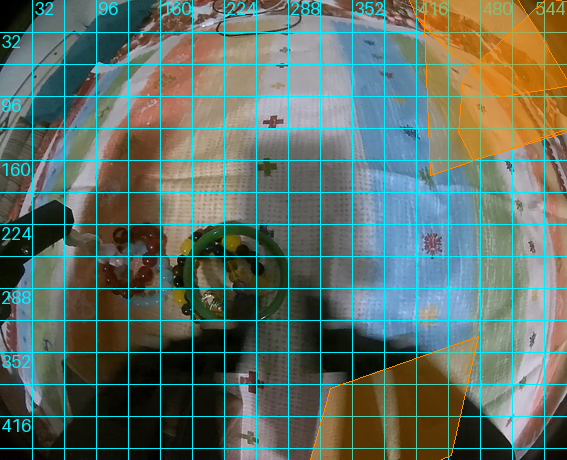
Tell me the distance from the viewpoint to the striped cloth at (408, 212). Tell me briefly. Around 15.2 cm.
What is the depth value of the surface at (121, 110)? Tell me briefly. About 23.4 cm.
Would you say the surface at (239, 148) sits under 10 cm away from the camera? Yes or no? no
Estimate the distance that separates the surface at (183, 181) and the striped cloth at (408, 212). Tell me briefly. Estimated: 19.6 cm.
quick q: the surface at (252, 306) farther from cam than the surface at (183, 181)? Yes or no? no
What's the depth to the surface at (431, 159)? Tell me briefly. About 16.5 cm.
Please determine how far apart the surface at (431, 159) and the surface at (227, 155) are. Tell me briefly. Best guess: 19.4 cm.
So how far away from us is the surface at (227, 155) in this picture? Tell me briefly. It's about 18.5 cm away.
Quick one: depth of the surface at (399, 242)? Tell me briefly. Close to 14.7 cm.
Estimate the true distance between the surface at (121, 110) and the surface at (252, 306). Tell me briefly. About 35.1 cm.
